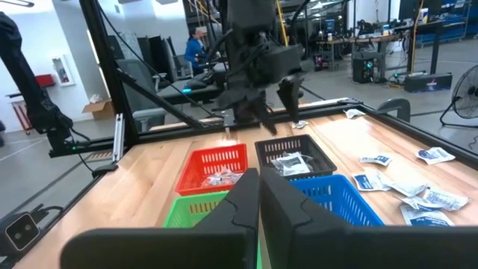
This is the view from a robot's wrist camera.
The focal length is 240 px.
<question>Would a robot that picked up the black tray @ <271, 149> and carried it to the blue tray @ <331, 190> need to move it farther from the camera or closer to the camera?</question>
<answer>closer</answer>
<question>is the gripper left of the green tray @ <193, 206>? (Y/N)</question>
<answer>N</answer>
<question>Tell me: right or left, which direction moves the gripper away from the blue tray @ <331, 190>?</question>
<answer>left</answer>
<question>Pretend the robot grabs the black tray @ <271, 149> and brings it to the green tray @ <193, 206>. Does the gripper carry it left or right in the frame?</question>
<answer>left</answer>
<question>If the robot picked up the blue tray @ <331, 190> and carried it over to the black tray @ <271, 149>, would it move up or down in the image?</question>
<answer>up</answer>
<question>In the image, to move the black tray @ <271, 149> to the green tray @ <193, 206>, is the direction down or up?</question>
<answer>down</answer>
